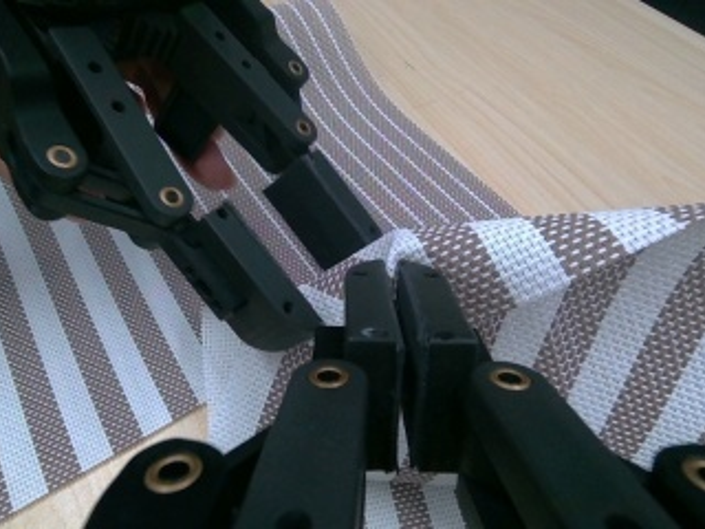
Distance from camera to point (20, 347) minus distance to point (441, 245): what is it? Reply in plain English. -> Roughly 7.2 centimetres.
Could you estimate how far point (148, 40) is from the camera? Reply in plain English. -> Approximately 13.9 centimetres.
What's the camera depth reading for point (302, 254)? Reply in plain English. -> Maybe 23.3 centimetres.
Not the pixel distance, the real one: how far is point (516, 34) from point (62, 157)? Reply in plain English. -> ~36.0 centimetres
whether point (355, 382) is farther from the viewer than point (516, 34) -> No
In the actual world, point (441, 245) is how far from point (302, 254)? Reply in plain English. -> That's roughly 12.0 centimetres.
